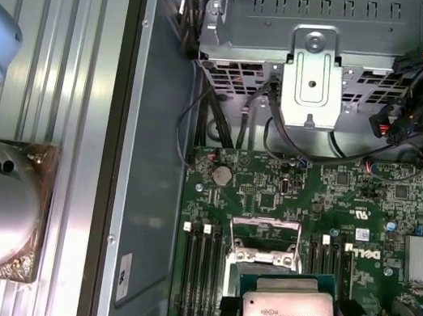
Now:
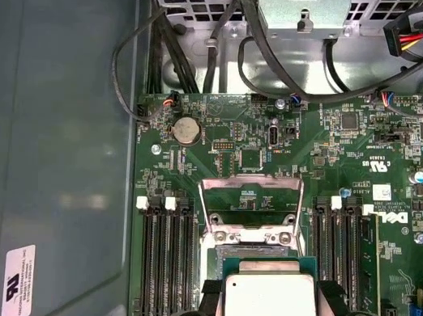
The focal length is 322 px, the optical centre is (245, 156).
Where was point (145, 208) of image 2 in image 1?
[189, 230]
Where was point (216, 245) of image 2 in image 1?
[237, 261]
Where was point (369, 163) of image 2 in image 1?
[354, 212]
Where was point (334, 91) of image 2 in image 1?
[333, 154]
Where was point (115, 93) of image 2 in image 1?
[177, 149]
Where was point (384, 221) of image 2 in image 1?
[362, 256]
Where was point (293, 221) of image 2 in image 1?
[294, 249]
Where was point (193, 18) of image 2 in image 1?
[233, 92]
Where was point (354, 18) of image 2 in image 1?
[353, 101]
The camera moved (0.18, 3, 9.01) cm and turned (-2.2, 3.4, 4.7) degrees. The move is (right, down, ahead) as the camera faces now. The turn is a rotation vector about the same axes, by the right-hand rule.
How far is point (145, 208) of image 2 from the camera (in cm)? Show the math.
Match in image 1: (189, 230)
Lens distortion: small
With the camera's turn undone = (189, 230) rotated by (2.2, -3.4, -4.7) degrees = (175, 223)
Disparity in x = 175 - 145 = 30 px
Pixels from centre = 175 - 245 = -70 px
Depth = (focal length * move right - pixels from centre * move ahead) / disparity = (322 * 0.18 - (-70) * 9.01) / 30 = (57.96 - (-630.7)) / 30 = 688.66 / 30 = 23.0 cm
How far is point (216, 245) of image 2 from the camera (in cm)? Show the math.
Match in image 1: (237, 261)
Lens distortion: small
With the camera's turn undone = (237, 261) rotated by (2.2, -3.4, -4.7) degrees = (226, 249)
Disparity in x = 226 - 216 = 10 px
Pixels from centre = 226 - 245 = -19 px
Depth = (focal length * move right - pixels from centre * move ahead) / disparity = (322 * 0.18 - (-19) * 9.01) / 10 = (57.96 - (-171.19)) / 10 = 229.15 / 10 = 22.9 cm
